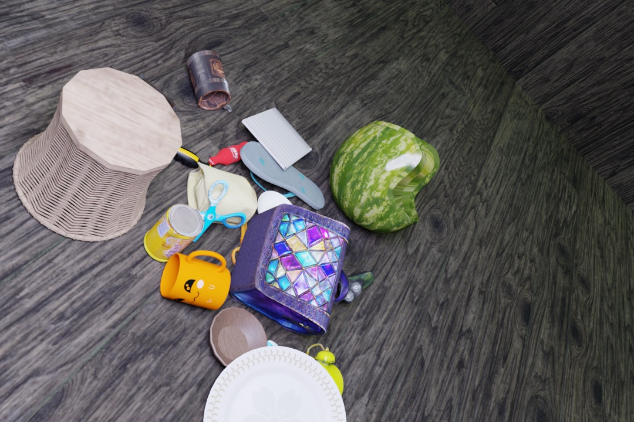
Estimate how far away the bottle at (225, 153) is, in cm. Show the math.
Opposite edges: (208, 162), (247, 142)
Actual size ≈ 9.5 cm
Apparent size = √((247 - 208)² + (162 - 142)²) = 44 px
Focal length ≈ 540 px
Depth = focal length × actual size / apparent size = 540 × 9.5 / 44 = 116.6 cm
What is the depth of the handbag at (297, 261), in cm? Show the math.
Opposite edges: (306, 209), (275, 321)
Actual size ≈ 22.0 cm
Apparent size = √((306 - 275)² + (321 - 209)²) = 116 px
Depth = focal length × actual size / apparent size = 540 × 22.0 / 116 = 102.4 cm
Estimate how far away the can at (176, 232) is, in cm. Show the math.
Opposite edges: (195, 209), (150, 256)
Actual size ≈ 11.3 cm
Apparent size = √((195 - 150)² + (256 - 209)²) = 65 px
Depth = focal length × actual size / apparent size = 540 × 11.3 / 65 = 93.9 cm
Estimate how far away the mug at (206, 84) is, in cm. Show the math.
Opposite edges: (200, 50), (216, 109)
Actual size ≈ 14.0 cm
Apparent size = √((216 - 200)² + (109 - 50)²) = 61 px
Depth = focal length × actual size / apparent size = 540 × 14.0 / 61 = 123.9 cm
